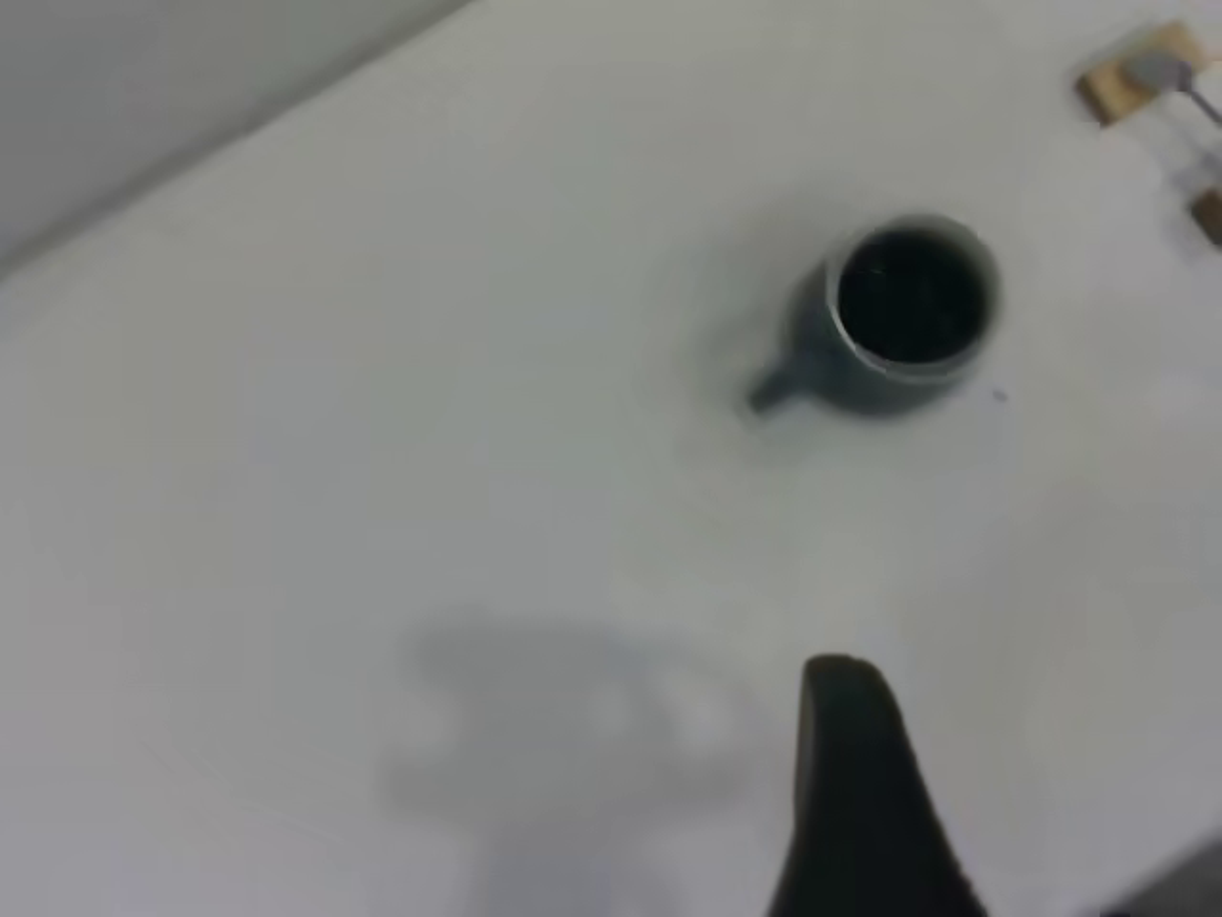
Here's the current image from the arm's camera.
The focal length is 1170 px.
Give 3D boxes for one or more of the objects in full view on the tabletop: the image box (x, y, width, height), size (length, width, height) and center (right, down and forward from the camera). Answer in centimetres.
1. dark gray mug: [748, 214, 253, 201]; [9.1, 8.8, 8.7]; [12.8, -6.5, 56.6] cm

